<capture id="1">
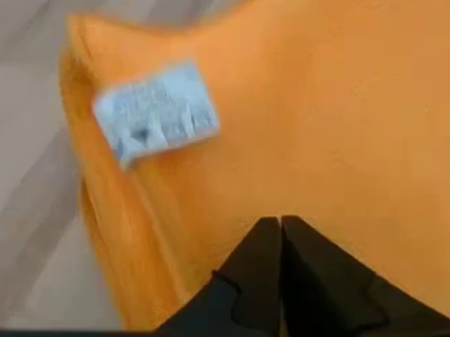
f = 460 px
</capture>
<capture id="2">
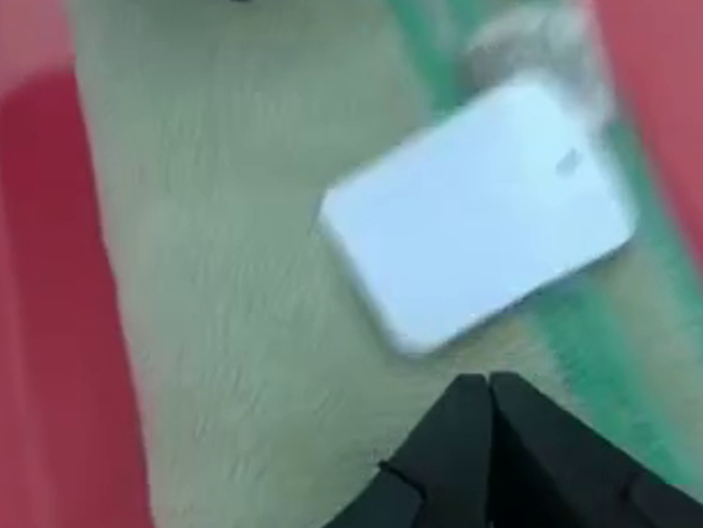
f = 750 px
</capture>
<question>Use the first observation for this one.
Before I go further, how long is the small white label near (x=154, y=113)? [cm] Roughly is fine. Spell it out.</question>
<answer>Three centimetres</answer>
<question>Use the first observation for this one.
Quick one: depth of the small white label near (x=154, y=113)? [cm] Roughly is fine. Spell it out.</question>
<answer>Twelve centimetres</answer>
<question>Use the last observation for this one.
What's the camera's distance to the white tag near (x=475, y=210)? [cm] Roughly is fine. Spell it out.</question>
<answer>Twelve centimetres</answer>
